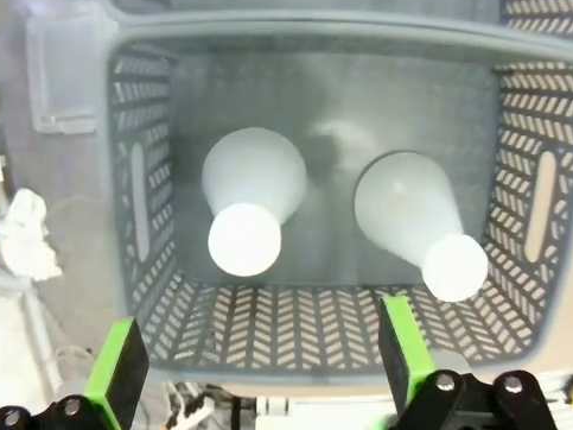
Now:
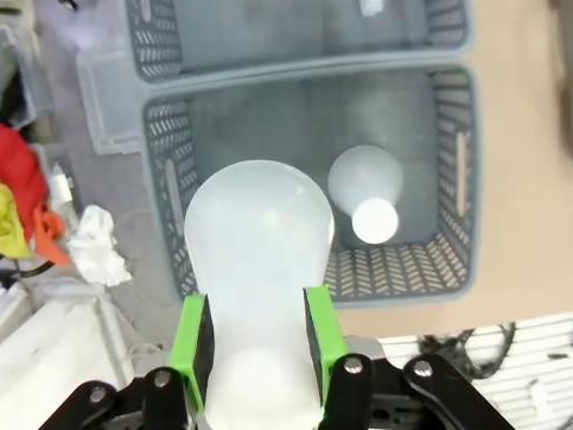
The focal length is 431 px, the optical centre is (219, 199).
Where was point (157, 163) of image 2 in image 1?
[120, 146]
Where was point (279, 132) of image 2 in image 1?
[295, 121]
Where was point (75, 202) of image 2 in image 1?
[6, 184]
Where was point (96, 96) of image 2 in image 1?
[43, 67]
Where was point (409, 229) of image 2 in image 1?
hidden
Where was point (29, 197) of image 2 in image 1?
out of view
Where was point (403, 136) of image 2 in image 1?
[457, 146]
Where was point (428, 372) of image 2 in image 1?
on the gripper
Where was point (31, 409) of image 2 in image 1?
out of view
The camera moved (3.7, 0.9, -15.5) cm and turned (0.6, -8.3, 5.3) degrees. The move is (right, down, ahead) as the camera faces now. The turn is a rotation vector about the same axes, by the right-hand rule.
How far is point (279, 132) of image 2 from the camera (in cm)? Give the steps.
Match in image 1: (295, 121)
Lens distortion: small
Without the rotation = (295, 121) rotated by (-0.6, 8.3, -5.3) degrees = (354, 113)
Disparity in x = 354 - 279 = 75 px
Pixels from centre = 354 - 219 = 135 px
Depth = (focal length * move right - pixels from centre * move ahead) / disparity = (431 * 3.7 - 135 * (-15.5)) / 75 = (1594.7 - (-2092.5)) / 75 = 3687.2 / 75 = 49.2 cm
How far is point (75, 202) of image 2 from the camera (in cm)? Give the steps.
Match in image 1: (6, 184)
Lens distortion: too large to triangulate
Depth: about 161.7 cm
